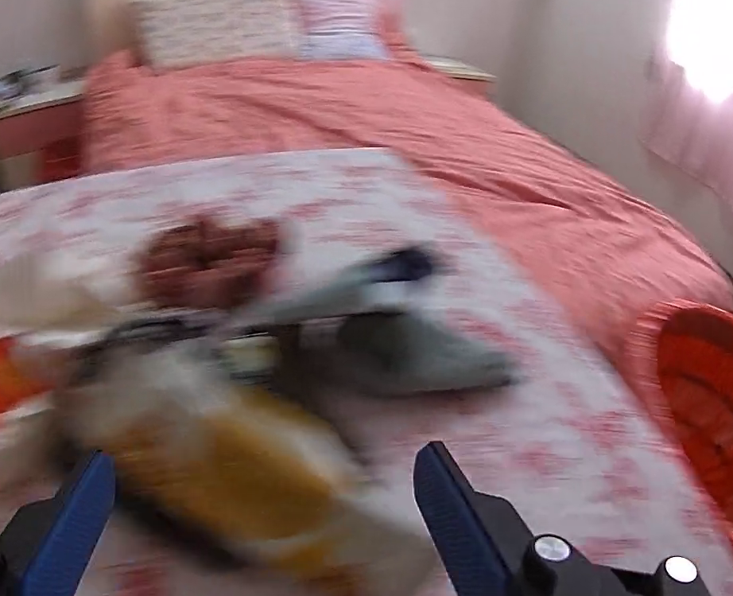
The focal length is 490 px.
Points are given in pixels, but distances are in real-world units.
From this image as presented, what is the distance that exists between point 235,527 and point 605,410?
0.227 metres

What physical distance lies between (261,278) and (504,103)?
322.0cm

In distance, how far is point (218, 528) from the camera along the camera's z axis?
15.8 cm

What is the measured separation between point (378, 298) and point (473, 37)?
296.1 cm

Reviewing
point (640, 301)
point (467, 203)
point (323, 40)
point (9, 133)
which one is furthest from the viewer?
point (323, 40)

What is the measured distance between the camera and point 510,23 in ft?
8.861

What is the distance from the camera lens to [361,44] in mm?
2032

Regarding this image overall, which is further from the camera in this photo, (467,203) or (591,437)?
(467,203)

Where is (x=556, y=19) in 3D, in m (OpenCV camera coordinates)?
(1.284, -1.734, 2.584)

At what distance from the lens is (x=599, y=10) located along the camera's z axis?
7.550 ft

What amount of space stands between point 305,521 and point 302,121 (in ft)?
4.373

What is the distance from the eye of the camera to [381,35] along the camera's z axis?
217.2 centimetres

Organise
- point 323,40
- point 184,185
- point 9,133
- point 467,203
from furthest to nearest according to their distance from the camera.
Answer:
point 323,40
point 9,133
point 467,203
point 184,185

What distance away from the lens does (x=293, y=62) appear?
6.075 ft

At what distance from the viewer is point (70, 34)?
5.369 ft

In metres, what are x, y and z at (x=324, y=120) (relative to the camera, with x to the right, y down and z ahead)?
(-0.106, -0.515, 1.360)

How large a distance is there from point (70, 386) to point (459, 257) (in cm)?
28.6

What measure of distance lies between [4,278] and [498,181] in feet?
3.659

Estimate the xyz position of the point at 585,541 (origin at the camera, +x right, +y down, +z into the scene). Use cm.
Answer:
(11.4, 11.4, 20.3)

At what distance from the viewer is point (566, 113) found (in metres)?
2.764

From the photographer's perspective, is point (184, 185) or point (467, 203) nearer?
point (184, 185)

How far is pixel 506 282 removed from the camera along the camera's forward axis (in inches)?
14.17

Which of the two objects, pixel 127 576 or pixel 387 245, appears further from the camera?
pixel 387 245
